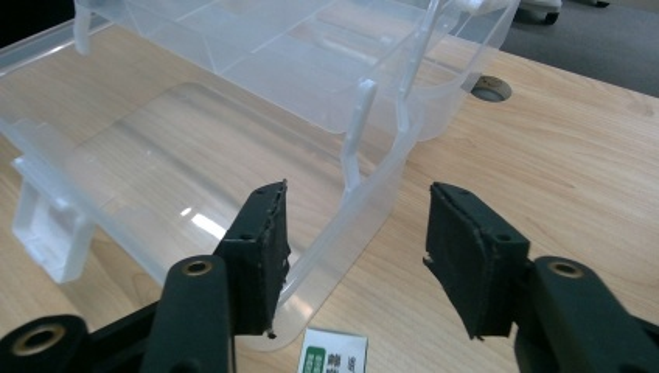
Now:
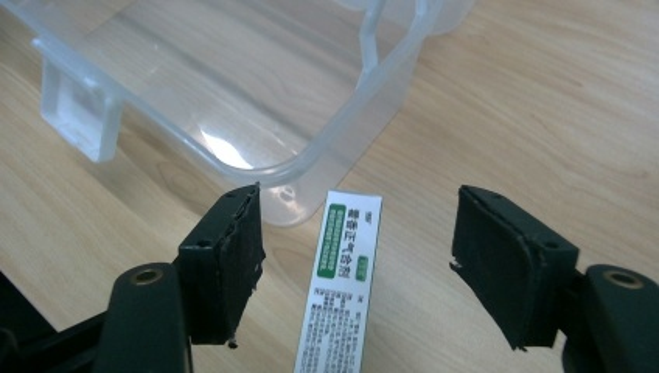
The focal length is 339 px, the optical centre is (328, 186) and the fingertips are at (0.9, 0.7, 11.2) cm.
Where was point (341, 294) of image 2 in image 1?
out of view
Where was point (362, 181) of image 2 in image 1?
[352, 294]
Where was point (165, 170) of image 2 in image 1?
[140, 282]
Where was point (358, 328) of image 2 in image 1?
out of view
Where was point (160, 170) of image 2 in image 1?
[135, 282]
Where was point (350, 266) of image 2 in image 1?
out of view
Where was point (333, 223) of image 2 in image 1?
[310, 370]
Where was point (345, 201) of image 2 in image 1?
[325, 343]
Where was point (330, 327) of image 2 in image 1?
out of view
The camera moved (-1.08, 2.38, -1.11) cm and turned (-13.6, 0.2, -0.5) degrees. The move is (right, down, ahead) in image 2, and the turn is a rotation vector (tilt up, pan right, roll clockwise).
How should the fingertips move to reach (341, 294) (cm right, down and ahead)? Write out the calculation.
In image 1: out of view, so can't triangulate
Estimated depth ≈ 14.7 cm
Right of the camera = (x − centre x) × depth / focal length = (341 − 328) × 14.7 / 339 = 0.6 cm
Down from the camera = (y − centre y) × depth / focal length = (294 − 186) × 14.7 / 339 = 4.7 cm
Offset = (right, down, depth) − fingertips = (0.6, 4.7, 14.7) − (0.9, 0.7, 11.2) = (-0.3, 4.0, 3.5) cm
Between the fingers? no
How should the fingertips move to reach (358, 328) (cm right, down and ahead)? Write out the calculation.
In image 1: out of view, so can't triangulate
Estimated depth ≈ 14.1 cm
Right of the camera = (x − centre x) × depth / focal length = (358 − 328) × 14.1 / 339 = 1.2 cm
Down from the camera = (y − centre y) × depth / focal length = (328 − 186) × 14.1 / 339 = 5.9 cm
Offset = (right, down, depth) − fingertips = (1.2, 5.9, 14.1) − (0.9, 0.7, 11.2) = (0.3, 5.2, 2.9) cm
Between the fingers? no
